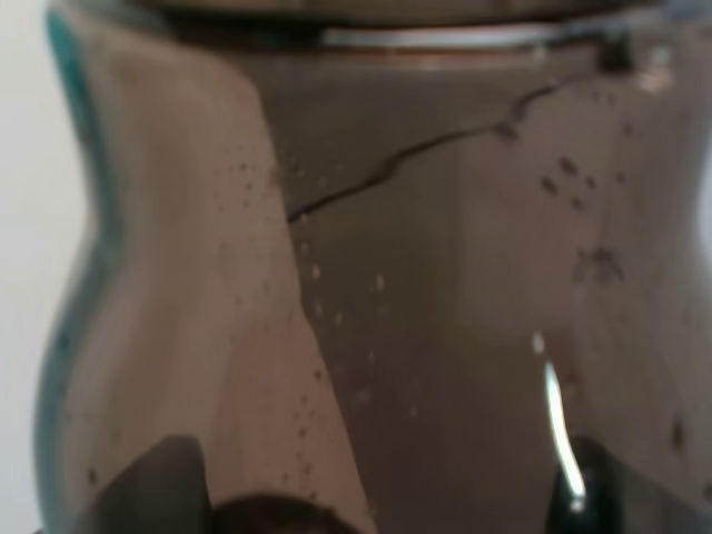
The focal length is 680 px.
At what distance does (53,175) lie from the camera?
0.786 feet

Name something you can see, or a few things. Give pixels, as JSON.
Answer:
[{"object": "bottle", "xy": [367, 268]}]

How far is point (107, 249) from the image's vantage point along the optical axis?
23.8 centimetres

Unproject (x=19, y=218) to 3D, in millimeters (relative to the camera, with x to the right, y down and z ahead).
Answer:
(-112, -16, 225)

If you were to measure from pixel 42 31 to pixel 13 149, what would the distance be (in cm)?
4.9

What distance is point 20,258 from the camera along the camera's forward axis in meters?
0.222

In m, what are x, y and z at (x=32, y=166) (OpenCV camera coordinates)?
(-0.111, -0.035, 0.234)

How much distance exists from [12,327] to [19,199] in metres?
0.043

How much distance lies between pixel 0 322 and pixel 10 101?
0.250 ft

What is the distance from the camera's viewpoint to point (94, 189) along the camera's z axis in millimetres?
244

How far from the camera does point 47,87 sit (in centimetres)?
24.5

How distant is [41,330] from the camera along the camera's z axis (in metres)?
0.221

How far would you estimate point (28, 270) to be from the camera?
223 millimetres

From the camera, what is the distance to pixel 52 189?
0.238m
